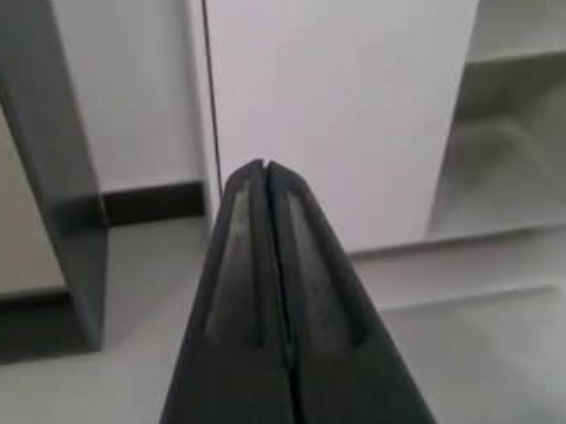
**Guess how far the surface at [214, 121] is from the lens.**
0.368 metres

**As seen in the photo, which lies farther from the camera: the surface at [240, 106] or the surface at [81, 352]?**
the surface at [81, 352]

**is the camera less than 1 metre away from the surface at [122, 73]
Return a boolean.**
true

